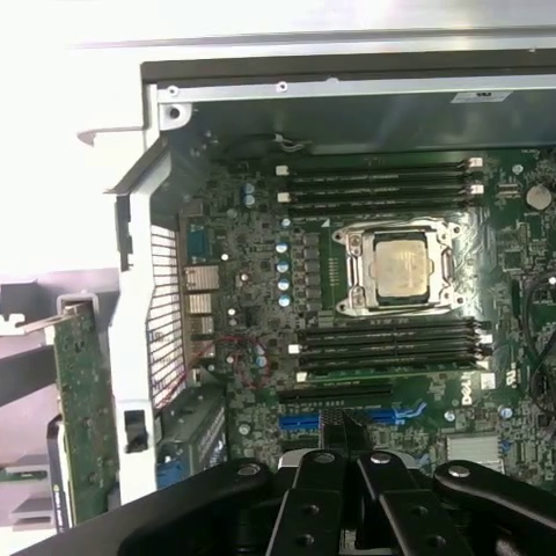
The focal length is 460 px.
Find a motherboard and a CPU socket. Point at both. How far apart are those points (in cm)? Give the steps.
Motherboard: at (353, 283), depth ≈ 35.6 cm
CPU socket: at (400, 261), depth ≈ 35.3 cm
Gap in the image plane ≈ 4.0 cm
Depth gap = 35.6 − 35.3 = 0.3 cm
Distance = √(gap in the image plane² + depth gap²) = √(4.0² + 0.3²) = 4.0 cm
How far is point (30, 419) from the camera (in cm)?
36.9
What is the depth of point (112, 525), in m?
0.079
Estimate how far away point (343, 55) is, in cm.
20.5
